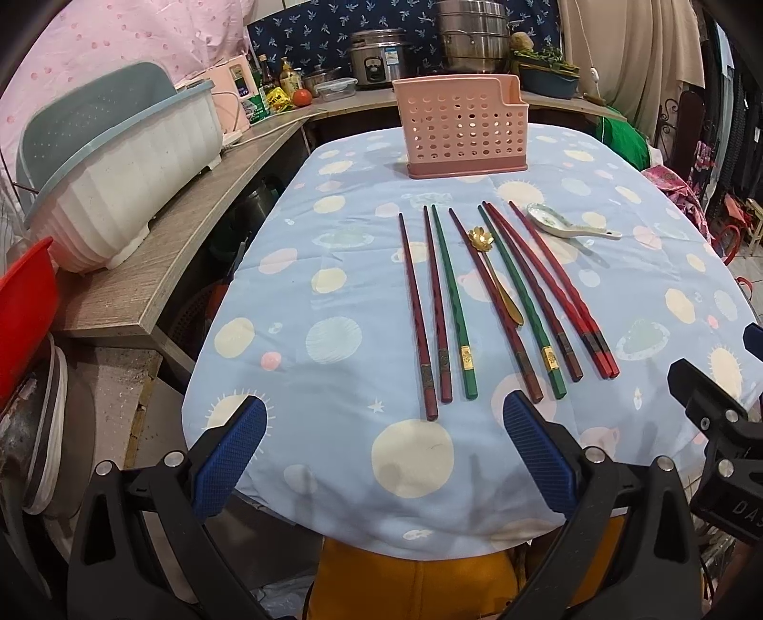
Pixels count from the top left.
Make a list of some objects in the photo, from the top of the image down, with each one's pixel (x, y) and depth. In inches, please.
red tomato: [301, 98]; 33.7 in
pink plastic basket: [462, 125]; 12.8 in
white ceramic spoon: [545, 218]; 11.3 in
gold spoon: [482, 240]; 10.7 in
dark red chopstick: [575, 297]; 8.5 in
green chopstick: [549, 357]; 7.3 in
dark red chopstick: [598, 358]; 6.9 in
dark red chopstick: [574, 368]; 6.9 in
green chopstick: [469, 374]; 7.6 in
dark red chopstick: [446, 386]; 7.5 in
dark red chopstick: [429, 394]; 7.5 in
dark red chopstick: [535, 394]; 6.8 in

